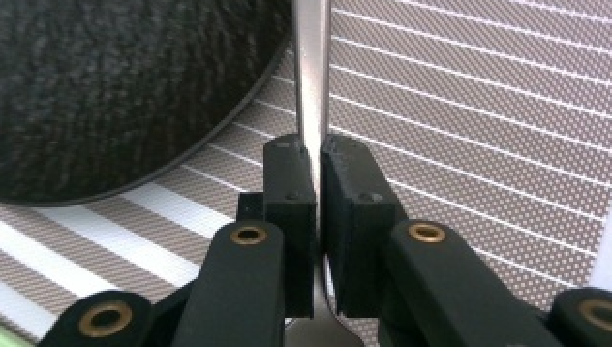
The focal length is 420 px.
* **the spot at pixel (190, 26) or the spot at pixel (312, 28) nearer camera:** spot at pixel (312, 28)
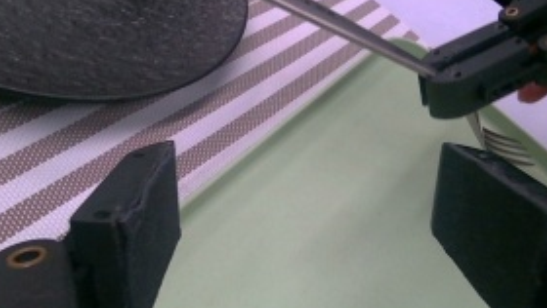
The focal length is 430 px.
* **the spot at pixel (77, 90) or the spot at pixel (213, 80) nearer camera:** spot at pixel (77, 90)
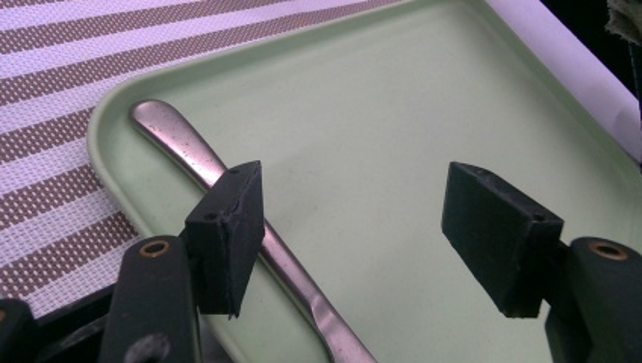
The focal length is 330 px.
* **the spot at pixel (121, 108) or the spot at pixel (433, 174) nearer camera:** spot at pixel (121, 108)
